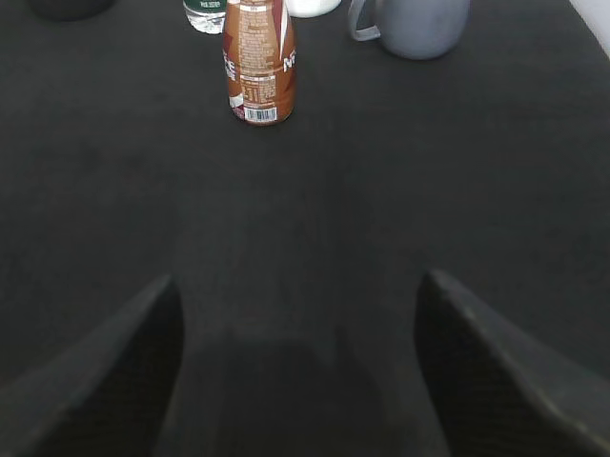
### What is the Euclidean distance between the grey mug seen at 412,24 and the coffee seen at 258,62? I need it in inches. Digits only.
5.9

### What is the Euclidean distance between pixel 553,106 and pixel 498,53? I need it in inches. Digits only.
2.9

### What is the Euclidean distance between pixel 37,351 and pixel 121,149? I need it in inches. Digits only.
5.8

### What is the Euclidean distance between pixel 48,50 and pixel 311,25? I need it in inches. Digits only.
9.1

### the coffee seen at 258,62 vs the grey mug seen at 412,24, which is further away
grey mug

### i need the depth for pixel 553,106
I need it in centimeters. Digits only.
36.7

